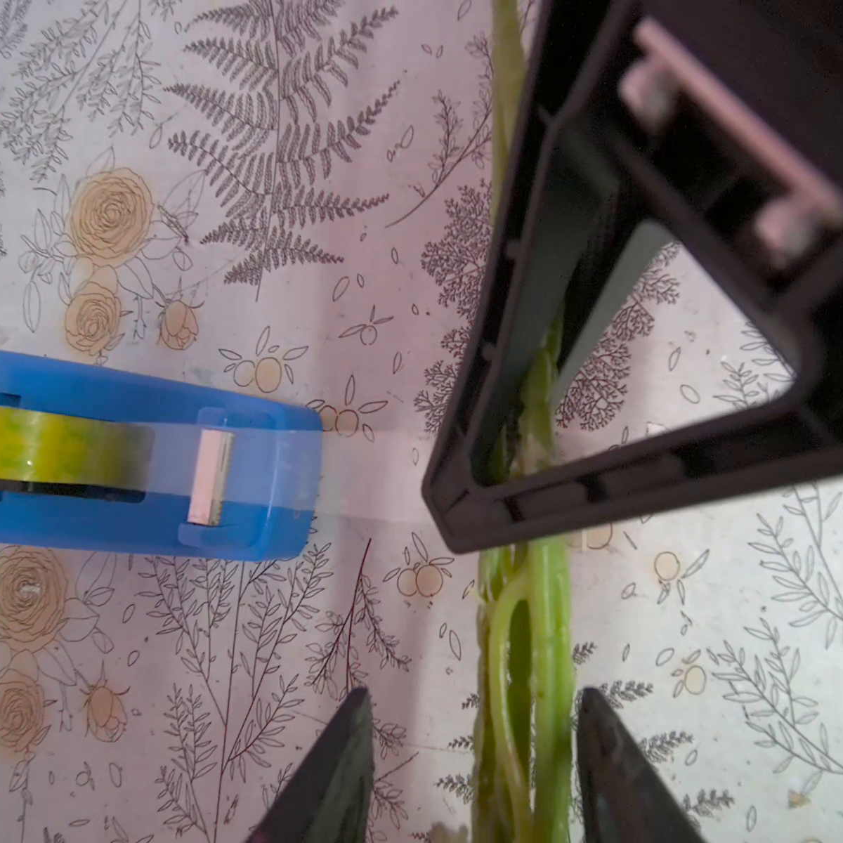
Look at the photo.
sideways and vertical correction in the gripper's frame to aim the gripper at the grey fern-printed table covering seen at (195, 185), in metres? It's 0.11 metres to the left and 0.09 metres up.
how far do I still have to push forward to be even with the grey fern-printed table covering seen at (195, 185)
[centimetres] Estimated 15 centimetres.
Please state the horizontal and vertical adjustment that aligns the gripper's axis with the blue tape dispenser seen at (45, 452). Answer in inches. To line the gripper up with the blue tape dispenser seen at (45, 452) in its own frame, it should move 5 inches to the left and 1 inch up.
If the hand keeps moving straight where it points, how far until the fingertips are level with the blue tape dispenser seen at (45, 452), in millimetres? Still 54 millimetres.
